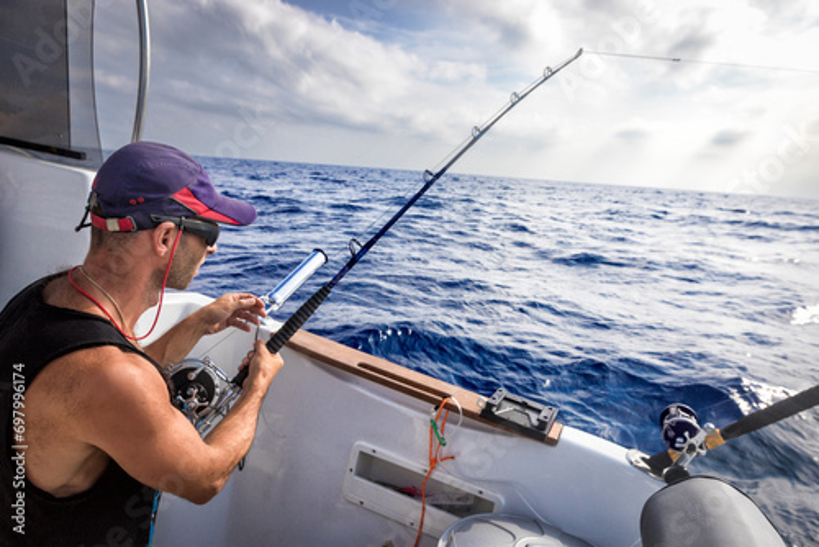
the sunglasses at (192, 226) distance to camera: 85.5 cm
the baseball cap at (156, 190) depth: 80.8 cm
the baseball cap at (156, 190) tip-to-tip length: 23.8 cm
